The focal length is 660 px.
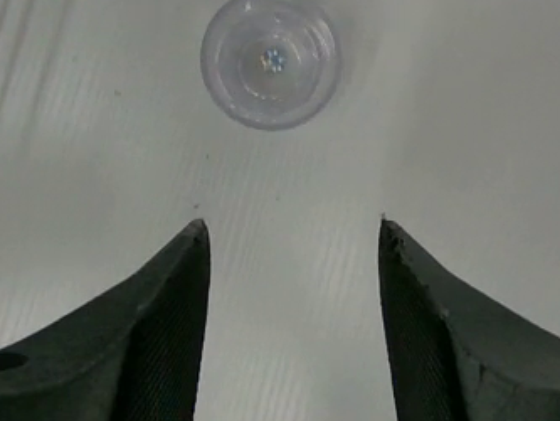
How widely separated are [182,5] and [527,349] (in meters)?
0.312

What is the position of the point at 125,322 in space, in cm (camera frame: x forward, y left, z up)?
(9.1, 2.1, -1.5)

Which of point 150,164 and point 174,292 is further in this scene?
point 150,164

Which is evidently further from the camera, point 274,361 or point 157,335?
point 274,361

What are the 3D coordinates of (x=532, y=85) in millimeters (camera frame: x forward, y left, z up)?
(364, -144, 71)

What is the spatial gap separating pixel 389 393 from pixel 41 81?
0.263 m

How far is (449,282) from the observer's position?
110 mm

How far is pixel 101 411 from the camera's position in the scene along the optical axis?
0.072 metres

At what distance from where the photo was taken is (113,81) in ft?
1.172

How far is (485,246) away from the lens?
0.379 meters

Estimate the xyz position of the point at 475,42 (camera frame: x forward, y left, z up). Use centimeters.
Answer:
(35.9, -11.0, 9.4)

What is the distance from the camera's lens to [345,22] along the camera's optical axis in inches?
13.99

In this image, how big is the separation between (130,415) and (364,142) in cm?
29.8

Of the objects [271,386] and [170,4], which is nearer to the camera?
[170,4]

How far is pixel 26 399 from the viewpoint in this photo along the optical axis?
5.3 centimetres

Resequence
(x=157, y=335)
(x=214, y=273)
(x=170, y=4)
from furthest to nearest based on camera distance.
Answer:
(x=214, y=273), (x=170, y=4), (x=157, y=335)

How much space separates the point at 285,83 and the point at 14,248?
0.574 feet

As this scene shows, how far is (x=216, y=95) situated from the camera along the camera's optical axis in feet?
1.112

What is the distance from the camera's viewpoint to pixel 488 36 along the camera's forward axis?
359 mm

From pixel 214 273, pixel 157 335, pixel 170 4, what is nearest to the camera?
pixel 157 335

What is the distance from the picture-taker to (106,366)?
2.95 inches

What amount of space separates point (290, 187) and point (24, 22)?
0.170 metres

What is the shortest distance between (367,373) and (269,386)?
0.056 metres
